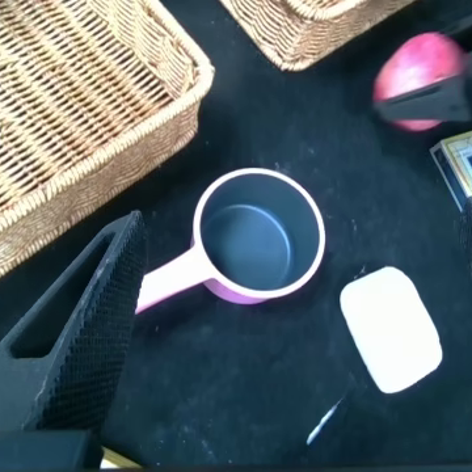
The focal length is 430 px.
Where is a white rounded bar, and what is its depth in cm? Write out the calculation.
Position in the image: (392, 328)
Edges: (365, 275), (417, 380)
Size in pixels = √((417 - 365)² + (380 - 275)²) = 117 px
Physical size ≈ 8.5 cm
Distance = focal length × physical size / size in pixels = 430 × 8.5 / 117 = 31.2 cm
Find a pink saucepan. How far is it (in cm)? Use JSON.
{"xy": [251, 239], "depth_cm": 32.0}
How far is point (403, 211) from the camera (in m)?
0.371
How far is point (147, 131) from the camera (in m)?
0.257
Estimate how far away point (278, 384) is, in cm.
29.8
